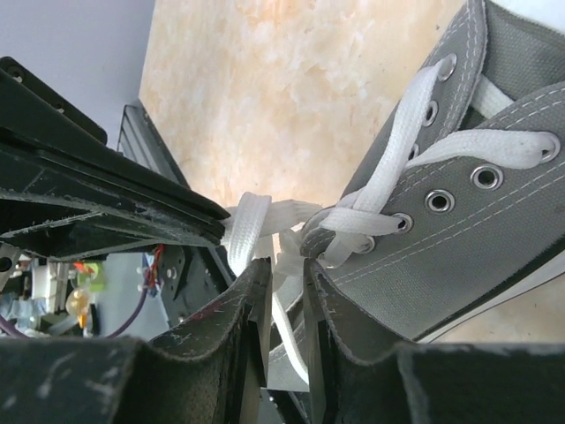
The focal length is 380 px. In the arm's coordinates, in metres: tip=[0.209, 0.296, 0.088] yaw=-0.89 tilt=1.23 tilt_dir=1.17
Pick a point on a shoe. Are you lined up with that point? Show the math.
Shoe: at (511, 174)
Spot straight below the gripper: (290, 267)
Error right in the image ≈ 0.072 m
Error up in the image ≈ 0.029 m
Image right, in the arm's axes = (cos(yaw), sin(yaw)) = (cos(-0.89), sin(-0.89)) = (0.629, -0.777)
Image up, in the arm's axes = (-sin(yaw), cos(yaw)) = (0.777, 0.629)
Move = error right · image right + error up · image up = 0.072 · (0.629, -0.777) + 0.029 · (0.777, 0.629) = (0.068, -0.038) m
Target = tip + move = (0.209, 0.296) + (0.068, -0.038) = (0.277, 0.258) m
Length of the move = √(0.068² + (-0.038)²) = 0.078 m
Lined up (within 0.02 m)? 0.078 ≥ 0.02, so no
